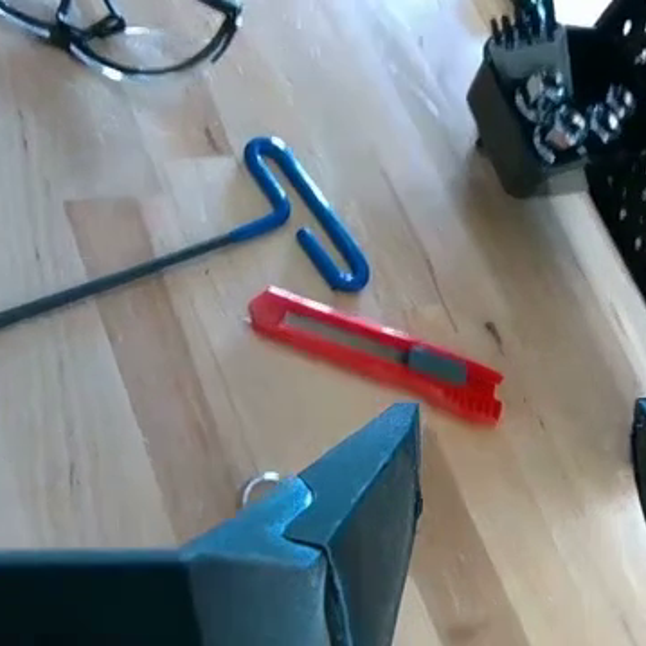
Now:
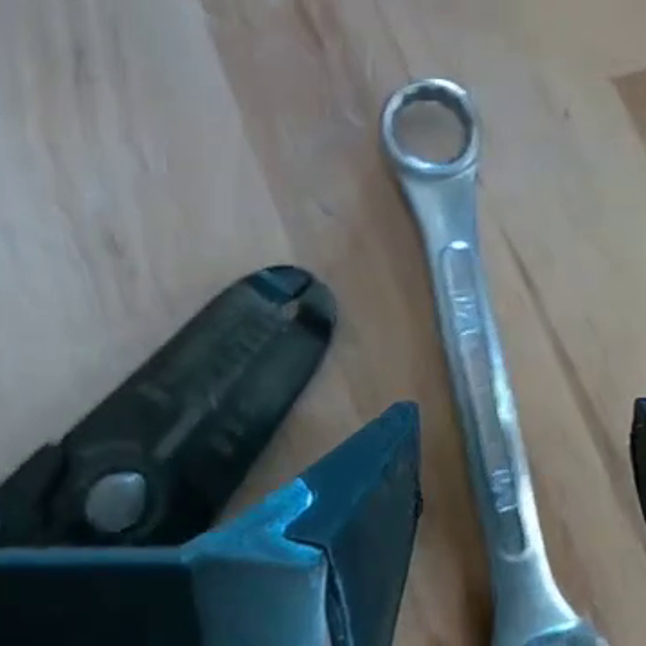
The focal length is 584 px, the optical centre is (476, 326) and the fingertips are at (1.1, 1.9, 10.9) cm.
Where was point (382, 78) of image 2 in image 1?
[240, 468]
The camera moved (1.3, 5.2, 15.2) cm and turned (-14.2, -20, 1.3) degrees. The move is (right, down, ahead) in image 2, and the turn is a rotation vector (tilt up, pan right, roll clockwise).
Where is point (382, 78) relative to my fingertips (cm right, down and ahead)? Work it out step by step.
Match in image 1: (240, 468)
Lens distortion: small
Without the rotation = (240, 468) rotated by (14.2, 20, -1.3) degrees = (461, 317)
Shift in y = 317 − 78 = 239 px
Pixels from centre = 317 − 326 = -9 px
Depth = (focal length × move down − pixels from centre × move ahead) ÷ shift = (584 × 5.2 − (-9) × 15.2) ÷ 239 = (3036.8 − (-136.8)) ÷ 239 = 3173.6 ÷ 239 = 13.3 cm
Right of the camera = (x − centre x) × depth ÷ focal length = (382 − 476) × 13.3 ÷ 584 = -2.1 cm
Down from the camera = (y − centre y) × depth ÷ focal length = (78 − 326) × 13.3 ÷ 584 = -5.6 cm
From the fingertips = (right, down, depth) − fingertips = (-2.1, -5.6, 13.3) − (1.1, 1.9, 10.9) = (-3.2, -7.5, 2.4) cm
Would closing now pinch that exact spot? no
